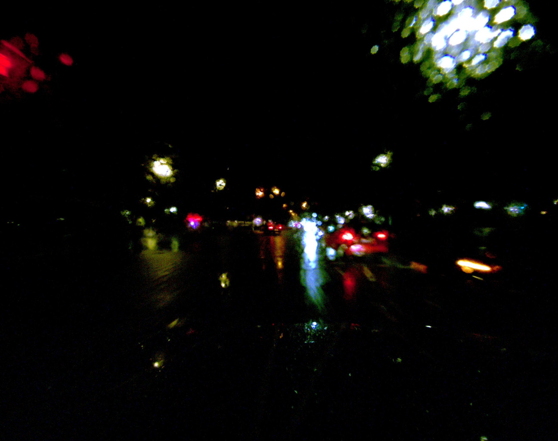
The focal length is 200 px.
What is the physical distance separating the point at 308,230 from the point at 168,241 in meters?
17.1

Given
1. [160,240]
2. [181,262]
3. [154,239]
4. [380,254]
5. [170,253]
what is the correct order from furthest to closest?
[154,239] → [160,240] → [170,253] → [181,262] → [380,254]

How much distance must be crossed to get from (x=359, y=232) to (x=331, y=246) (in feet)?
6.88

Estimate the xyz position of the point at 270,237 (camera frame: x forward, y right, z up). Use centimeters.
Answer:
(1993, -94, -146)

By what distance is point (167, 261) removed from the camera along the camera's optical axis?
8.51m

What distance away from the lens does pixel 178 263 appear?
801cm

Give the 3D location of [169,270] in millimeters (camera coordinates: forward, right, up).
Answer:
(6965, -3921, -1684)

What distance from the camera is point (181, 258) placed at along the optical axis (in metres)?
9.46

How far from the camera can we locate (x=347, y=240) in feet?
23.3

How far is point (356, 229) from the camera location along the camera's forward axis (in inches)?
281

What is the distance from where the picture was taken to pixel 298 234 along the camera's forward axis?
22059 millimetres

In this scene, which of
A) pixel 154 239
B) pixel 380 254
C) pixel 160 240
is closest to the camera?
pixel 380 254

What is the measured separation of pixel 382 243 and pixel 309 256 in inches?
120

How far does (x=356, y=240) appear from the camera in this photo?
23.2 feet

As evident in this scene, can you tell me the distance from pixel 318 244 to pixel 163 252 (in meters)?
9.78

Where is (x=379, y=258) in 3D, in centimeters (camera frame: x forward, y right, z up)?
(684, 347, -124)

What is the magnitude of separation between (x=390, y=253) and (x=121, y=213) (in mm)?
12607

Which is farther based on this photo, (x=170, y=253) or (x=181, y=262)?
(x=170, y=253)

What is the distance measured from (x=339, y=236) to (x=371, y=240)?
1.35 meters

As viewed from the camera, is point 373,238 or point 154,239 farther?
point 154,239

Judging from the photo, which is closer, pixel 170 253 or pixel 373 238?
pixel 373 238

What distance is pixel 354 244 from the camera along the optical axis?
7.03 meters

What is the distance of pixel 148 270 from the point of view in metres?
7.04
